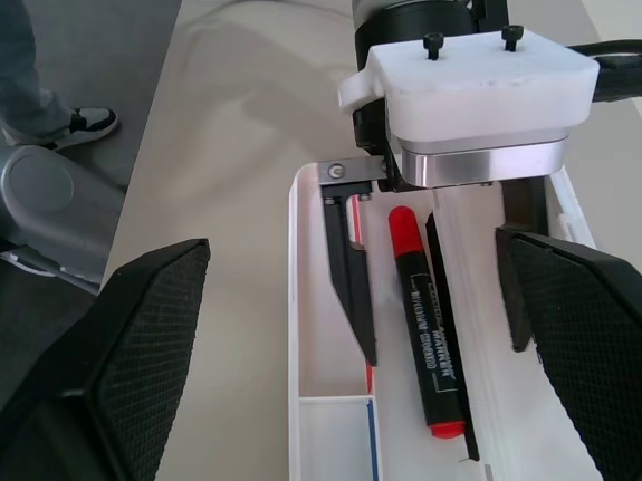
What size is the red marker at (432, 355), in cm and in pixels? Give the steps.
Physical span ≈ 12.9 cm
Edges: (404, 207), (448, 438)
Span in pixels = √((448 − 404)² + (438 − 207)²) = 235 px
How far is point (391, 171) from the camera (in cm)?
16.5
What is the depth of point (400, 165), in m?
0.12
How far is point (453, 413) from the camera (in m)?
0.21
